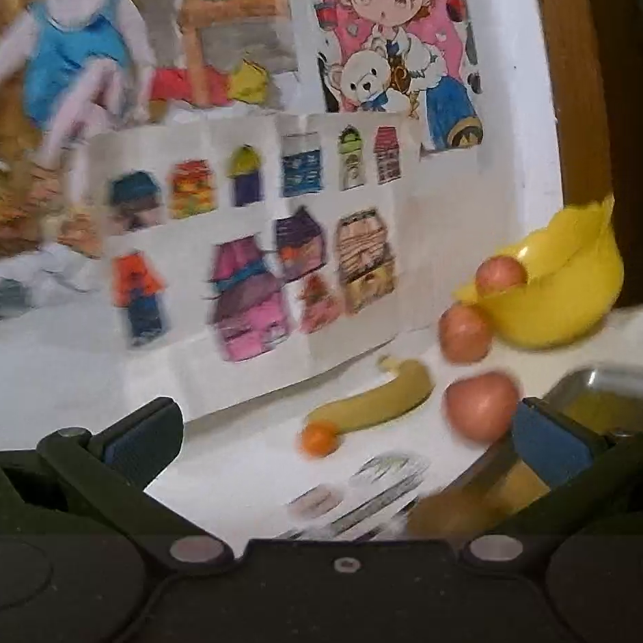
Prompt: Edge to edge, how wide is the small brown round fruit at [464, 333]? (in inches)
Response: 2.4 inches

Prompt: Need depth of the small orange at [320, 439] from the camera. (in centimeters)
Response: 43.0 centimeters

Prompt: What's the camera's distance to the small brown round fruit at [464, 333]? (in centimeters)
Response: 54.9 centimeters

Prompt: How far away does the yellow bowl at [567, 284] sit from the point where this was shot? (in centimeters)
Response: 48.2 centimeters

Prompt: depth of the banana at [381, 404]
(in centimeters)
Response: 46.4 centimeters

